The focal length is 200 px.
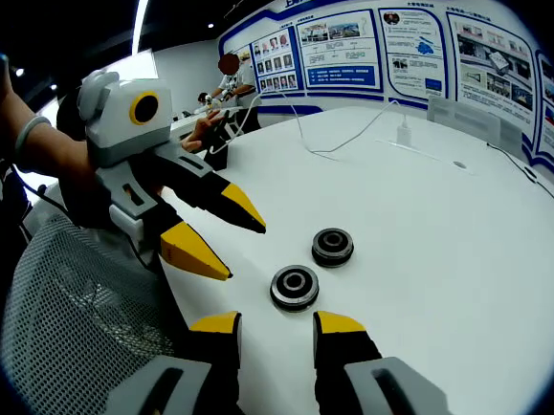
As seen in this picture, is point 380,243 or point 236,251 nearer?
point 380,243

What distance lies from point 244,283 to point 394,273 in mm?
155

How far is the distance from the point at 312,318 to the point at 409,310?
90 millimetres

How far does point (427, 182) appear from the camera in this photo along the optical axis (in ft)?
0.975

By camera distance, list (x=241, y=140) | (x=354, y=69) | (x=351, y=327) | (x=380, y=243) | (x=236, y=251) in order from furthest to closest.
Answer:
(x=354, y=69) > (x=241, y=140) > (x=236, y=251) > (x=380, y=243) > (x=351, y=327)

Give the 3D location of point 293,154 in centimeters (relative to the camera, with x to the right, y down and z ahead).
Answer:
(3.8, -12.6, 46.9)

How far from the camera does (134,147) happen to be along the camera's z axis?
0.425 ft

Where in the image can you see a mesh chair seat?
(72,325)

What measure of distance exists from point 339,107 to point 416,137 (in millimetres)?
2150

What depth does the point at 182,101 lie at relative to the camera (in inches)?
142.30

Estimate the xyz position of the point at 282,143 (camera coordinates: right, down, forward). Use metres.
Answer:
(0.016, -0.180, 0.553)

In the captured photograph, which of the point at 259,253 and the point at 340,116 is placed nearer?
the point at 259,253

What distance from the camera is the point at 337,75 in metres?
2.054

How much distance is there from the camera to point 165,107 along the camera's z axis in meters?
0.136

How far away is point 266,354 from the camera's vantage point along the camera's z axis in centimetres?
13.1

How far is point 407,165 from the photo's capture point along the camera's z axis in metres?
0.358

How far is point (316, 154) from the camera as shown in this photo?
45.1 centimetres

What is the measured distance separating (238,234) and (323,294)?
0.448 feet
